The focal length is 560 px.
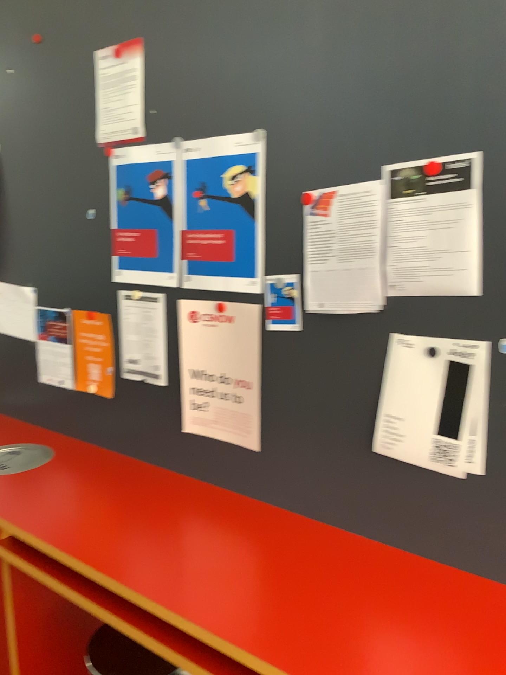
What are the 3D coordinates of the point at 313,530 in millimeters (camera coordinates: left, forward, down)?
(-161, 1467, 520)

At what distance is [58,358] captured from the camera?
2.09 m

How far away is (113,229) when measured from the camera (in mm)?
1812

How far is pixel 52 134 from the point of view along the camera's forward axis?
1.94m

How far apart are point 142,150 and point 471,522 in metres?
1.35

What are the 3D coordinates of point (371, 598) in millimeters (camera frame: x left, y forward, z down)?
(-251, 1182, 563)

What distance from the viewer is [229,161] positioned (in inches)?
59.8

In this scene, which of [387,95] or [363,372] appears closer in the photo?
[387,95]

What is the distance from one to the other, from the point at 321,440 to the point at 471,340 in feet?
1.54

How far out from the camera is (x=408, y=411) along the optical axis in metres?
1.31

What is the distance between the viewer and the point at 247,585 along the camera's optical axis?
1.23 metres

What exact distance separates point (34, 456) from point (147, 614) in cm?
89

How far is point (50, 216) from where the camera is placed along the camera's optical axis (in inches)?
79.1

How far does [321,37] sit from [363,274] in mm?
567

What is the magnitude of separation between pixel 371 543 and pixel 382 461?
0.21 m

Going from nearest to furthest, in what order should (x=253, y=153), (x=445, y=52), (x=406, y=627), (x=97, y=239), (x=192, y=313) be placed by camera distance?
(x=406, y=627) < (x=445, y=52) < (x=253, y=153) < (x=192, y=313) < (x=97, y=239)

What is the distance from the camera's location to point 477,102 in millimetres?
1146

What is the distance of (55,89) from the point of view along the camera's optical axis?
190 centimetres

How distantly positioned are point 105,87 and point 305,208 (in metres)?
0.83

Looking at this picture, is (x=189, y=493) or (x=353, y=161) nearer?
(x=353, y=161)

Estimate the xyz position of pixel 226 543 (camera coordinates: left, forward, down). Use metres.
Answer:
(0.06, 1.40, 0.53)

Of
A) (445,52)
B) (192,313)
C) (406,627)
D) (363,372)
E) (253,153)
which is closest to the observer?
(406,627)

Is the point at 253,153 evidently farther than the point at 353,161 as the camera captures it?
Yes
